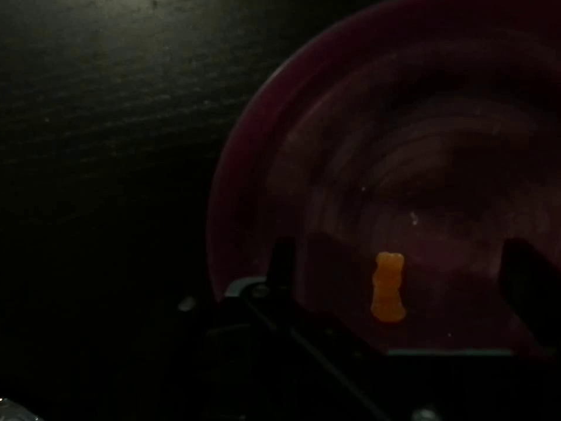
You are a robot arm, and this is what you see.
What's the front-to-back distance from the spot at pixel (486, 32) to the orange gummy at (389, 286), relative to the camera? Roughly is fine. Answer in a sentence.
Answer:
The difference in camera distance, the orange gummy at (389, 286) minus the spot at pixel (486, 32), is 4 centimeters.
Need depth of the plate at (316, 120) from the camera. Roughly is fine. Answer in a sentence.
Answer:
From where the picture was taken, the plate at (316, 120) is about 16 centimeters away.
From the camera's point of view, which is nearer: the spot at pixel (416, 305) or the spot at pixel (428, 403)? Answer in a sentence.
Answer:
Of the spot at pixel (416, 305) and the spot at pixel (428, 403), the lower depth value goes to the spot at pixel (428, 403).
Length of the straight line joining the orange gummy at (389, 286) and the spot at pixel (416, 305)? Roughly is fine. Answer in a sentence.
Answer:
The Euclidean distance from the orange gummy at (389, 286) to the spot at pixel (416, 305) measures 2 centimeters.
What's the range from the camera to the spot at pixel (520, 220)? Roughly is fine. Answer in a sentence.
Answer:
Relative to the camera, the spot at pixel (520, 220) sits at a depth of 17 centimeters.
What depth does the camera see the spot at pixel (149, 51) at? Roughly is fine. Answer in a sentence.
Answer:
From the lens, the spot at pixel (149, 51) is about 16 centimeters away.
How far does the camera sit from the spot at pixel (69, 119)? Roughly is fine. Answer in a sentence.
Answer:
The picture puts the spot at pixel (69, 119) at a depth of 17 centimeters.
